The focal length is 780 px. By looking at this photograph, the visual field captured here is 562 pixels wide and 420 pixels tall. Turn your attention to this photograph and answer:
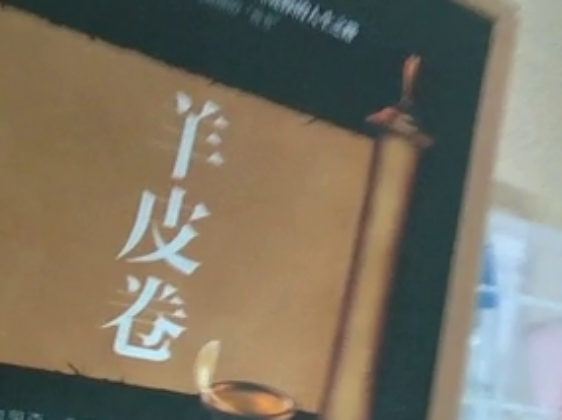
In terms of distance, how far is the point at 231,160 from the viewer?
15.0 centimetres

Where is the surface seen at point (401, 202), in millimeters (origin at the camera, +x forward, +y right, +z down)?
(168, 26, -2)

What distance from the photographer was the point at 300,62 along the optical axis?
15.8cm

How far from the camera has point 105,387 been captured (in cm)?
13.7

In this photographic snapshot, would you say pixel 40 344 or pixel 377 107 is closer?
pixel 40 344

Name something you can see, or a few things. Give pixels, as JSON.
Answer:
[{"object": "small clear plastic case", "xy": [499, 407]}]

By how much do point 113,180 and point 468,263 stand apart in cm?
8.3

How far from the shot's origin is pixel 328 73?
16.1cm

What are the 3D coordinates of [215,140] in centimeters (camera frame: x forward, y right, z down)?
(14.9, -1.2, -1.3)

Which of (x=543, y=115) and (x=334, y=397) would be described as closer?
(x=334, y=397)

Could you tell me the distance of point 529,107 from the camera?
0.21 meters

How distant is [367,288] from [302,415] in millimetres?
30

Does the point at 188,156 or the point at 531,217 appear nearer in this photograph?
the point at 188,156

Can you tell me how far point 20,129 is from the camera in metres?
0.13

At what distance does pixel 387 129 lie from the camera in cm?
16.7

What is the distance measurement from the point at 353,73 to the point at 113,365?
77 mm

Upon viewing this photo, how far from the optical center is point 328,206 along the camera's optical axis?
0.524ft

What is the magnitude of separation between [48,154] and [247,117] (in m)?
0.04
